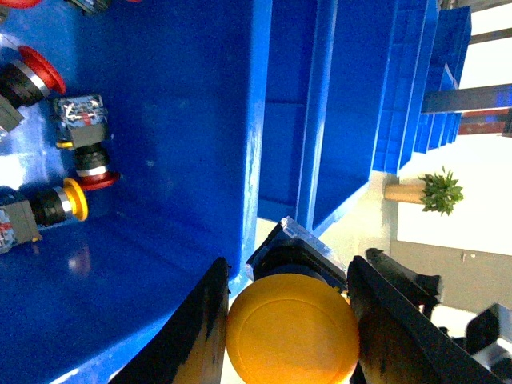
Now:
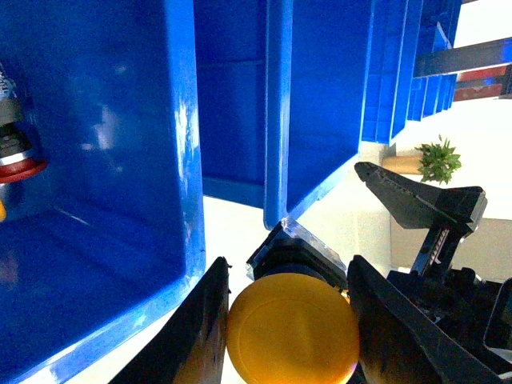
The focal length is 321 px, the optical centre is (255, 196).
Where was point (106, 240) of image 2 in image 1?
[168, 241]
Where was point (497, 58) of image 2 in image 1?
[497, 101]
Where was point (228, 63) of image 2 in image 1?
[274, 103]
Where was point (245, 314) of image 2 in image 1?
moved
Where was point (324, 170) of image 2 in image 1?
[340, 195]
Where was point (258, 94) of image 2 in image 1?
[297, 131]
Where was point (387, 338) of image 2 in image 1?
on the gripper
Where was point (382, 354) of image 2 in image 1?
on the gripper
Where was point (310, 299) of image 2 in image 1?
moved
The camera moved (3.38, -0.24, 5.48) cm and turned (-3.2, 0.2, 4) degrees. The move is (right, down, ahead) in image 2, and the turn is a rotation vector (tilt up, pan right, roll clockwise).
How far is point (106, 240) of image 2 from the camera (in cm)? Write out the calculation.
Same point in image 1: (168, 241)
Lens distortion: small
Without the rotation = (168, 241) rotated by (3.2, -0.2, -4) degrees = (170, 229)
Disparity in x = 170 − 106 = 64 px
Pixels from centre = 170 − 255 = -85 px
Depth = (focal length × move right − pixels from centre × move ahead) ÷ disparity = (321 × 3.38 − (-85) × 5.48) ÷ 64 = (1084.98 − (-465.8)) ÷ 64 = 1550.78 ÷ 64 = 24.2 cm
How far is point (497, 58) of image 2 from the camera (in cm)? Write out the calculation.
Same point in image 1: (497, 101)
Lens distortion: small
Without the rotation = (497, 101) rotated by (3.2, -0.2, -4) degrees = (492, 64)
Disparity in y = 64 − 58 = 6 px, too small to triangulate
Depth ≈ 82.8 cm
